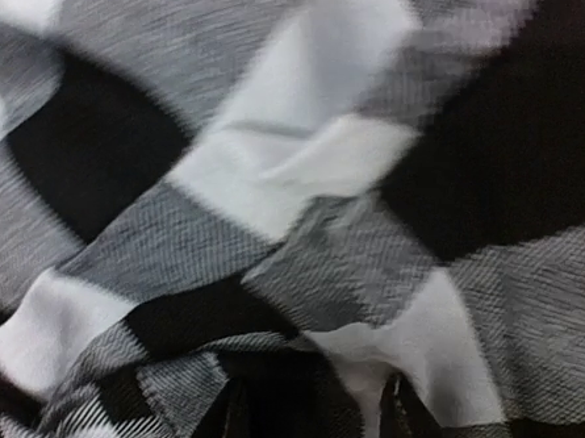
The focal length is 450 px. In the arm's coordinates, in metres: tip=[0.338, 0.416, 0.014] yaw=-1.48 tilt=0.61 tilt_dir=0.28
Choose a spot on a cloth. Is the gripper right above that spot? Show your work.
Cloth: pixel (309, 166)
Going straight down, the gripper lands at: (315, 393)
Error right in the picture ≈ 0.002 m
Error up in the picture ≈ 0.049 m
Picture right, in the arm's axes = (cos(yaw), sin(yaw)) = (cos(-1.48), sin(-1.48)) = (0.091, -0.996)
Picture up, in the arm's axes = (-sin(yaw), cos(yaw)) = (0.996, 0.091)
Move = error right * picture right + error up * picture up = 0.002 * (0.091, -0.996) + 0.049 * (0.996, 0.091) = (0.049, 0.002) m
Goal = tip + move = (0.338, 0.416) + (0.049, 0.002) = (0.387, 0.418) m
Distance to move = sqrt(0.049^2 + 0.002^2) = 0.049 m
Lined up (within 0.02 m)? 0.049 >= 0.02, so no
